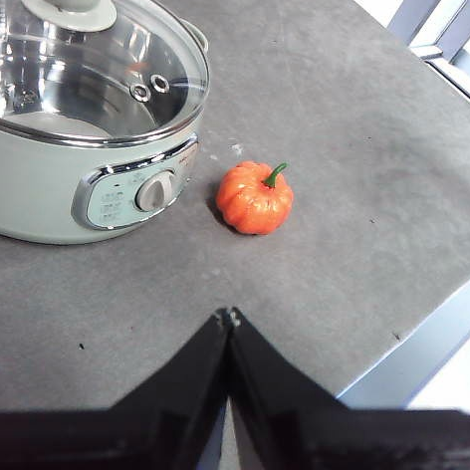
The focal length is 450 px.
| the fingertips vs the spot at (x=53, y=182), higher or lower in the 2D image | lower |
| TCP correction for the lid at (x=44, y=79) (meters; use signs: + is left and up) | +0.184, +0.055 |
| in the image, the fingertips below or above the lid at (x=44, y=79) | below |
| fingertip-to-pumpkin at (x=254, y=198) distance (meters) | 0.344 |
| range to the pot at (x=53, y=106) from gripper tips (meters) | 0.429 |
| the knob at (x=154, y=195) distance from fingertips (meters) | 0.263 |
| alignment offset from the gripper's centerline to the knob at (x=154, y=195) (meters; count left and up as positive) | +0.061, -0.034 |
